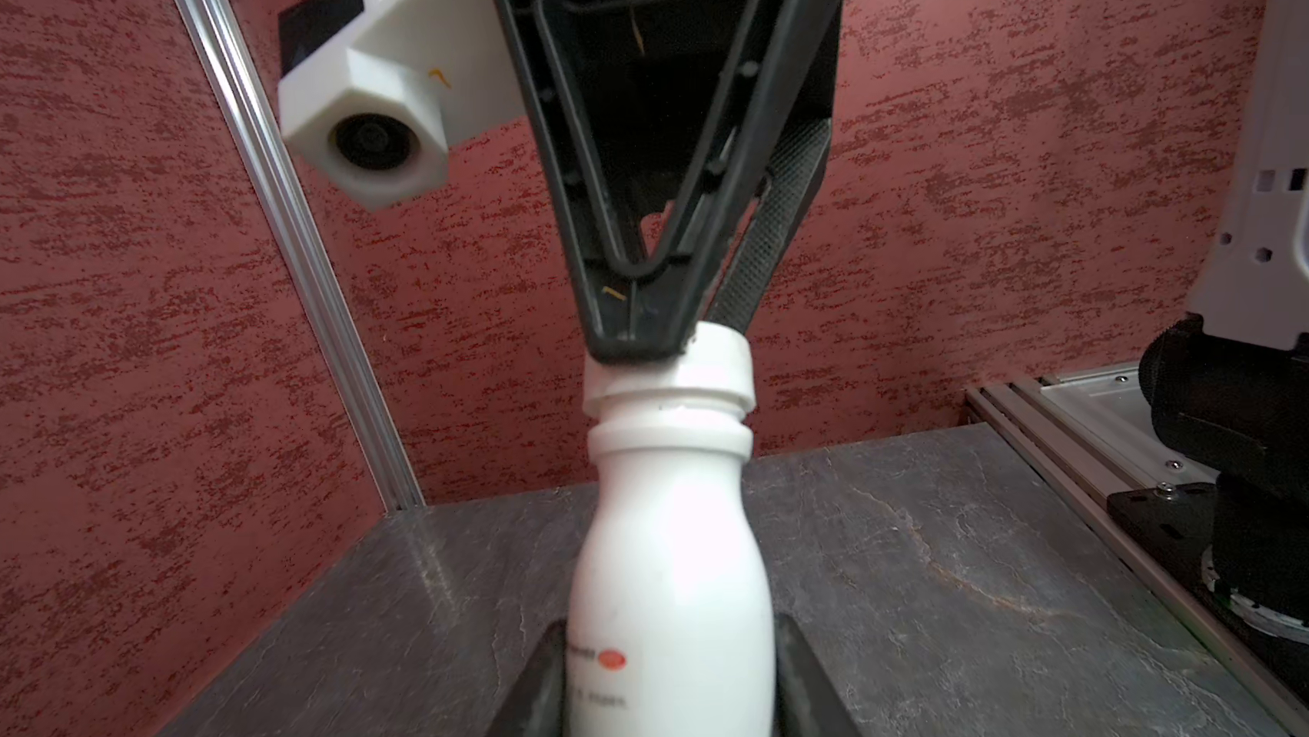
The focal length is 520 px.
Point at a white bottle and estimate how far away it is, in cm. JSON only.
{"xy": [671, 654], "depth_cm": 7.1}
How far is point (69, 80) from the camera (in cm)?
44.0
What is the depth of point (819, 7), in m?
0.088
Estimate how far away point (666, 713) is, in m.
0.069
